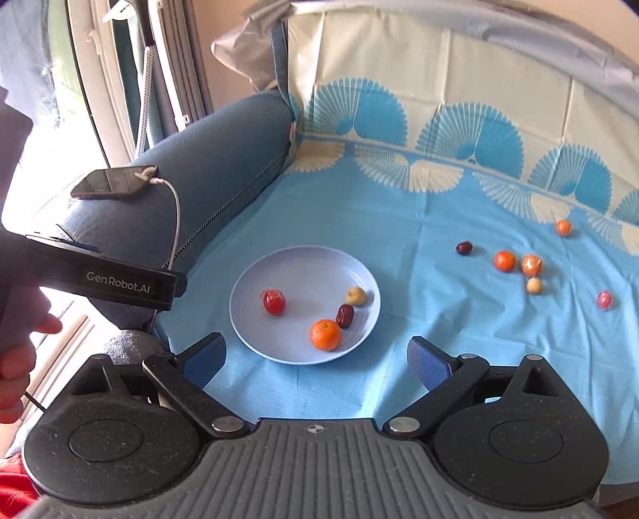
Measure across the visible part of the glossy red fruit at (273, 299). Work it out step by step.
Real span: about 3.5 cm
Endpoints: (273, 289), (273, 315)
Apparent span = 315 - 289 = 26 px
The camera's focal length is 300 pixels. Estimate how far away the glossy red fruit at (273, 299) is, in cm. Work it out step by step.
Distance from the camera = focal length * real span / apparent span = 300 * 3.5 / 26 = 40.4 cm
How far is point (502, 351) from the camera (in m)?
0.327
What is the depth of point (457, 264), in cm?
44.7
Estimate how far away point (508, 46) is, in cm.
42.6
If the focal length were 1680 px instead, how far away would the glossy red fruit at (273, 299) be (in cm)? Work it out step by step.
Distance from the camera = focal length * real span / apparent span = 1680 * 3.5 / 26 = 226.2 cm
